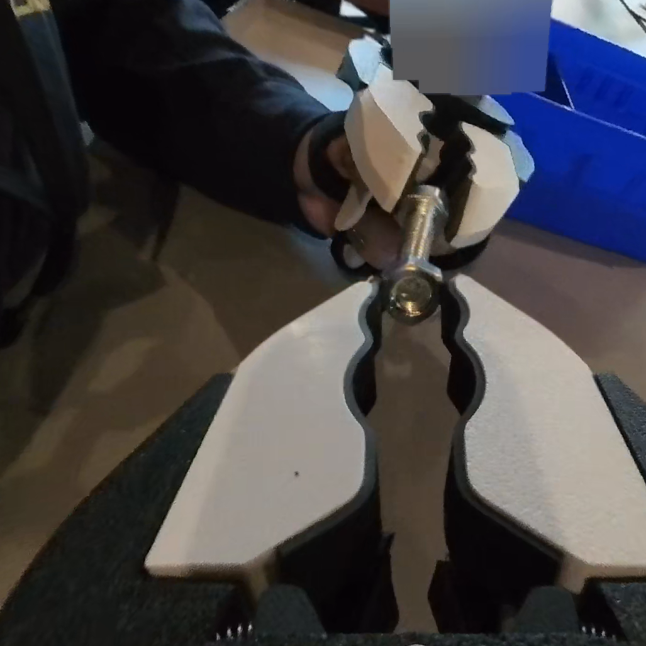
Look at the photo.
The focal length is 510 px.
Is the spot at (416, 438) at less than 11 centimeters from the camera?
no
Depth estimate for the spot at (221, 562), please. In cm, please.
6.6 centimeters
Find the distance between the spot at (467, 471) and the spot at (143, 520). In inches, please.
1.8 inches
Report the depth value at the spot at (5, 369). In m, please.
0.242 meters
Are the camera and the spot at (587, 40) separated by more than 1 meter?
no
